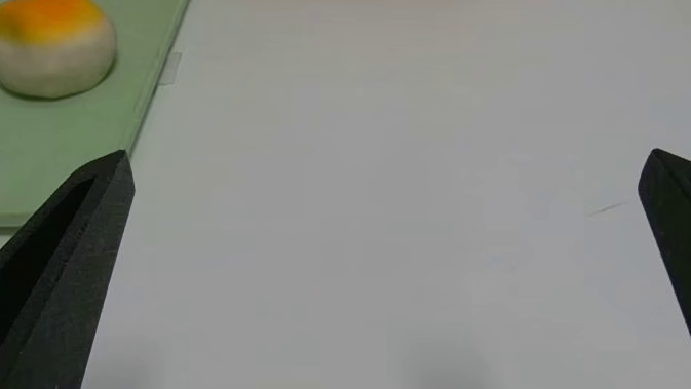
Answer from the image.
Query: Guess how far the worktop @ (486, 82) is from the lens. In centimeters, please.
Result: 34.5
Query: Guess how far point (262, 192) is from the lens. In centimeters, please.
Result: 28.1
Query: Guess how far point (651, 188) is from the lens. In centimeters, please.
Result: 11.7
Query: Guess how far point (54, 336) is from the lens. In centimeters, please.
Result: 8.4
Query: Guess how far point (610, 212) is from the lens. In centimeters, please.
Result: 27.4
